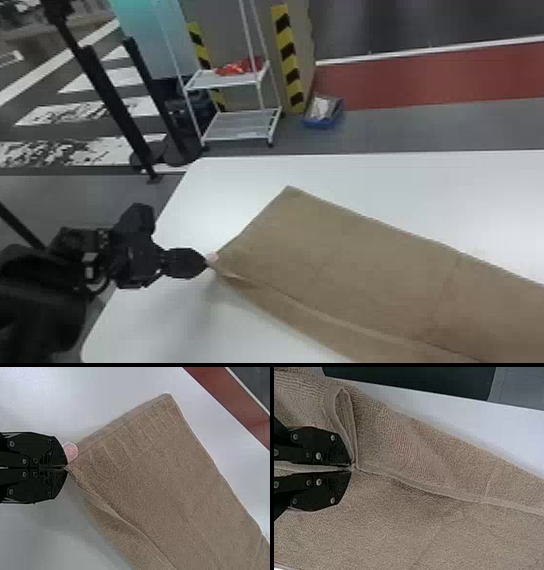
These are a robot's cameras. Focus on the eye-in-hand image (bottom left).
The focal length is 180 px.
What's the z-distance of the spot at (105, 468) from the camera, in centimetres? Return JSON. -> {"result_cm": 27.5}
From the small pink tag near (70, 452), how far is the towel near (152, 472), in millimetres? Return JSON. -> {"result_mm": 145}
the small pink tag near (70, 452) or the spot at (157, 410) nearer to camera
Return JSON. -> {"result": "small pink tag near (70, 452)"}
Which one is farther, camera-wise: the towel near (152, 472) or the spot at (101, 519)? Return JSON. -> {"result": "towel near (152, 472)"}
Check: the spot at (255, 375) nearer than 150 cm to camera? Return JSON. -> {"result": false}
